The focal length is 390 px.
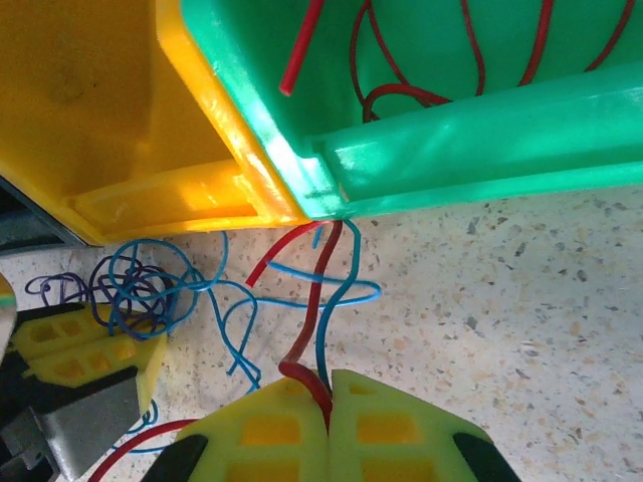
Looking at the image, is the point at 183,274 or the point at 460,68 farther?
the point at 183,274

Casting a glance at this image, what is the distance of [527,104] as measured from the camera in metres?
0.08

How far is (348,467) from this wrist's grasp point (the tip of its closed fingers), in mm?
38

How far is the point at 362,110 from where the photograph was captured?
5.37 inches

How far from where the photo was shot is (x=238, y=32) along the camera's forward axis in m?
0.09

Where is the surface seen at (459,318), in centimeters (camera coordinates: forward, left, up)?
(13.2, -4.6, -2.5)

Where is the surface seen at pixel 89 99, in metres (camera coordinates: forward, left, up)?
(0.181, 0.108, 0.068)

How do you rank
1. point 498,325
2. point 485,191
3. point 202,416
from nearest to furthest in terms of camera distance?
1. point 485,191
2. point 498,325
3. point 202,416

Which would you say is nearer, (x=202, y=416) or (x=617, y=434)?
(x=617, y=434)

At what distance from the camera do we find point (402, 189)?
108 mm

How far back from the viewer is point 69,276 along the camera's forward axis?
252mm

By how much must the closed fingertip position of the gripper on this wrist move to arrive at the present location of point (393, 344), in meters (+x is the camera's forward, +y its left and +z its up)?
(0.050, -0.024, -0.002)

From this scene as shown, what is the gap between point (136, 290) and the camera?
0.672 ft

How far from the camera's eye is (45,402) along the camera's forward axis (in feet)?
0.45

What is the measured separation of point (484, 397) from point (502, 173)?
7.5 centimetres

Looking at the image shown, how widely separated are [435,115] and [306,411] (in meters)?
0.07

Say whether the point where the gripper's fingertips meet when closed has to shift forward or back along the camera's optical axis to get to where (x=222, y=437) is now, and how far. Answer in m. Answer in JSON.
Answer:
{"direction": "back", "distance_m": 0.030}

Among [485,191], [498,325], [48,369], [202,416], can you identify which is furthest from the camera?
[202,416]

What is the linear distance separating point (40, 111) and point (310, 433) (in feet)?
0.58

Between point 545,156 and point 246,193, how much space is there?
82mm

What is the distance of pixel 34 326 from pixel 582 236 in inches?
8.09

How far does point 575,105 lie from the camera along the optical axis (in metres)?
0.08

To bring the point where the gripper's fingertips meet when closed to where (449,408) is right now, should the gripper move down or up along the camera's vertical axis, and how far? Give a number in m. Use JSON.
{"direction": "down", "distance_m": 0.021}

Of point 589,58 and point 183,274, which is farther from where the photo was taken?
point 183,274

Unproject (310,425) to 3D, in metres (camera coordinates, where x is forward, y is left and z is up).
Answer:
(0.066, 0.002, -0.030)

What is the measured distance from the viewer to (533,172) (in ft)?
0.31
